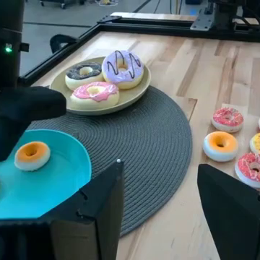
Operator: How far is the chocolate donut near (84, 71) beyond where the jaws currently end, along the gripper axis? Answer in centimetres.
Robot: Roughly 39.3 centimetres.
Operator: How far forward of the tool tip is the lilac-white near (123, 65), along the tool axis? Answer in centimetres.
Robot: 38.3 centimetres from the fingertips.
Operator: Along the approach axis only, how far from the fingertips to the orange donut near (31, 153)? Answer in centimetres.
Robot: 20.8 centimetres more.
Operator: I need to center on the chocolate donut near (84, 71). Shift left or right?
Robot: Left for the chocolate donut near (84, 71).
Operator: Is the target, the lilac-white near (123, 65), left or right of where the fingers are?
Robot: From what I can see, left.
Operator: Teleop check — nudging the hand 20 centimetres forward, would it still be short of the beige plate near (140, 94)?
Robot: Yes.
